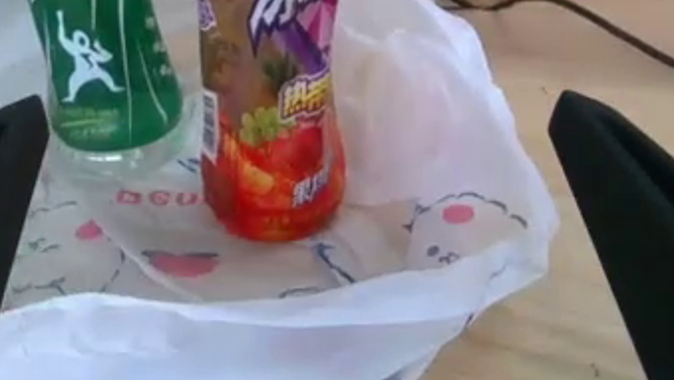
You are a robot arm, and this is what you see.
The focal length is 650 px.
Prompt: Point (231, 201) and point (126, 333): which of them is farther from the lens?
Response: Point (231, 201)

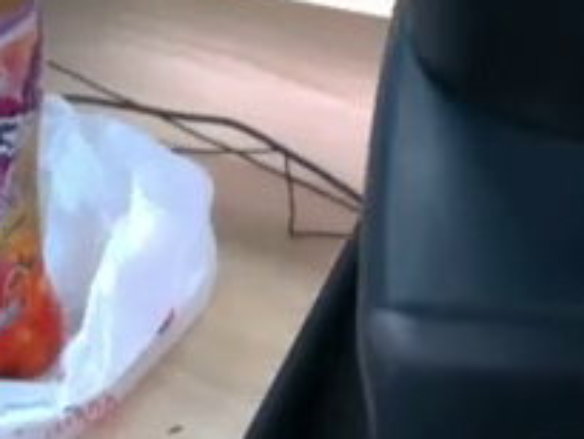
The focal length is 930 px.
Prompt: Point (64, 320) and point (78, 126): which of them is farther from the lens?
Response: Point (78, 126)

